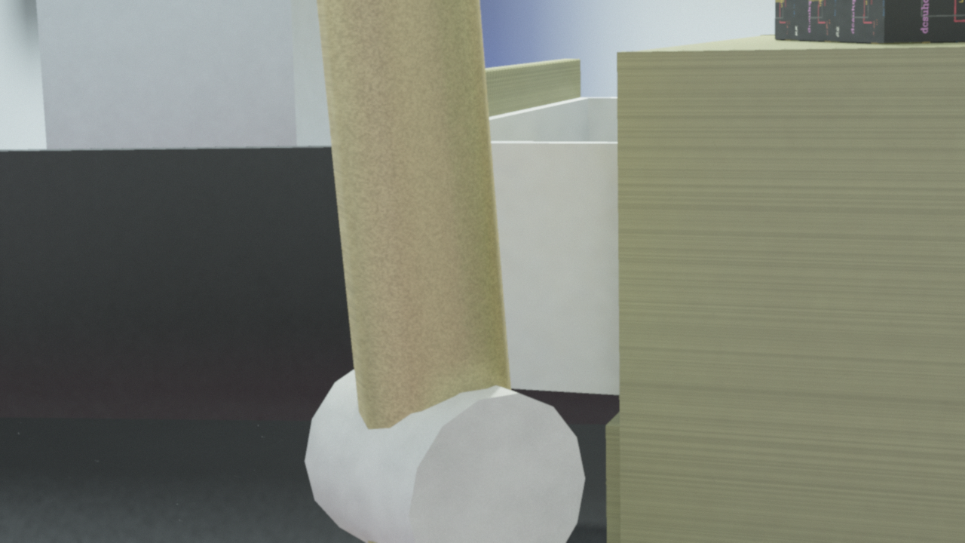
Report the depth value at the spot at pixel 332,182. (Unit: meters) Reply in plain English.

1.493 metres from the camera.

Which of the spot at pixel 180,157 and the spot at pixel 463,230 is at the greater distance from the camera? Reply in plain English.

The spot at pixel 180,157 is the farther one.

What depth would a depth sensor at the camera report for the spot at pixel 890,540? (Unit: meters) Reply in plain English.

0.683 metres.

Between the spot at pixel 409,128 and the spot at pixel 718,461, which is nearer the lens? Reply in plain English.

Pretty sure it's the spot at pixel 409,128.

camera to the spot at pixel 949,301 distance pls
(Unit: meters) Reply in plain English.

The spot at pixel 949,301 sits about 0.658 metres away.

